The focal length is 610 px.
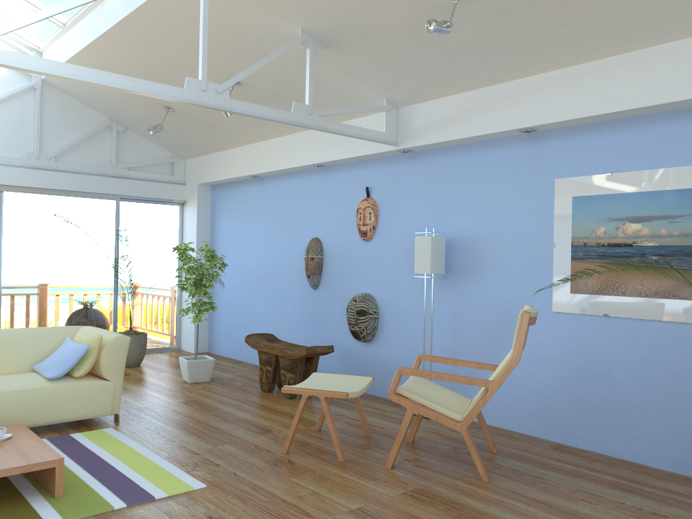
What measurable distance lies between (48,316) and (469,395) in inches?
197

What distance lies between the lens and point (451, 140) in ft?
15.7

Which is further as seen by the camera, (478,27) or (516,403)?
(516,403)

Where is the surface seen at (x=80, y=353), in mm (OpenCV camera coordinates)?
(-1901, 675, 4369)

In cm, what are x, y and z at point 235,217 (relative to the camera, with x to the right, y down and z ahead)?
(-138, -52, 758)

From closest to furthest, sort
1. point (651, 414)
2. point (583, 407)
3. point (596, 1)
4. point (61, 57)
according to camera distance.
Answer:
point (596, 1), point (651, 414), point (583, 407), point (61, 57)

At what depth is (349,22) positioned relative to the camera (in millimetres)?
4282

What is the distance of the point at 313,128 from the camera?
4.61 meters

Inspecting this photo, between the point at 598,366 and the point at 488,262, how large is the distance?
1.12m

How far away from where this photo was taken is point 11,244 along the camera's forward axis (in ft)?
22.4

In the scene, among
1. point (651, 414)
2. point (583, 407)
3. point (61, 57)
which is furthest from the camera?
point (61, 57)

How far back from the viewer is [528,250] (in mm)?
4455

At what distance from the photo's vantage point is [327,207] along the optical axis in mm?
6217

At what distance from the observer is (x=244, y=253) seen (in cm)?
741

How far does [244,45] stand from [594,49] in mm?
2686

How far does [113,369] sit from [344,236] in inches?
98.6

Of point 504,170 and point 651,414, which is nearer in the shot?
point 651,414

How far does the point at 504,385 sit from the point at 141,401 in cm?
302

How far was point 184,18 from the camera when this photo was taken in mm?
4875

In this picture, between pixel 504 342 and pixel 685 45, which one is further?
pixel 504 342

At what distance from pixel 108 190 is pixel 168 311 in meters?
1.75

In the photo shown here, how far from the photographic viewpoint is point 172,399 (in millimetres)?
5328

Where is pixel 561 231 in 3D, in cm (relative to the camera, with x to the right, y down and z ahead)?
(151, -20, 426)
